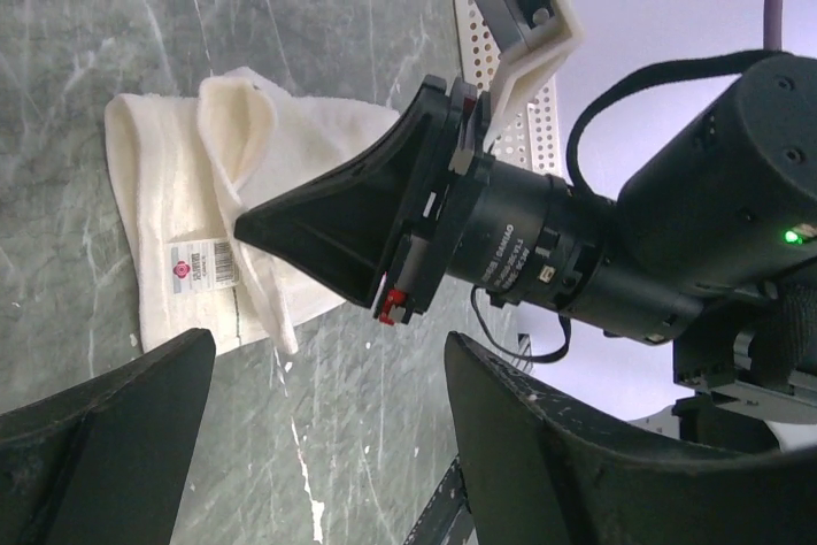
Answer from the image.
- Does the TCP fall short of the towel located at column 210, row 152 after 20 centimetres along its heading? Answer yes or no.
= no
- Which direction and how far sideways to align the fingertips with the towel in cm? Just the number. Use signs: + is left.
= 6.8
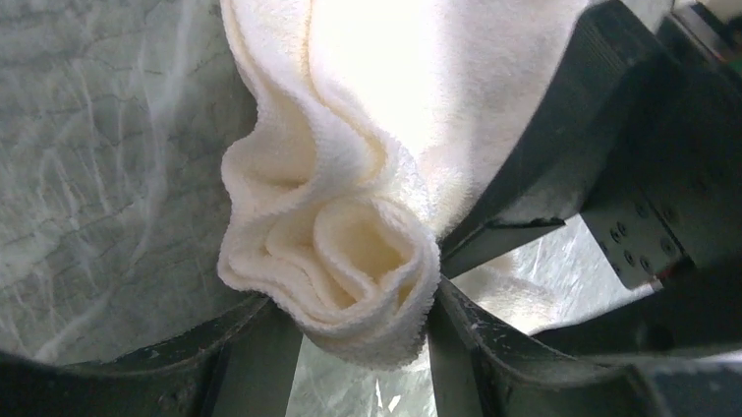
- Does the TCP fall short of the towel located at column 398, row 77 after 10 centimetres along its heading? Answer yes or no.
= no
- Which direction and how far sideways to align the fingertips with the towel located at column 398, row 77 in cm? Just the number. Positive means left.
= -1.3
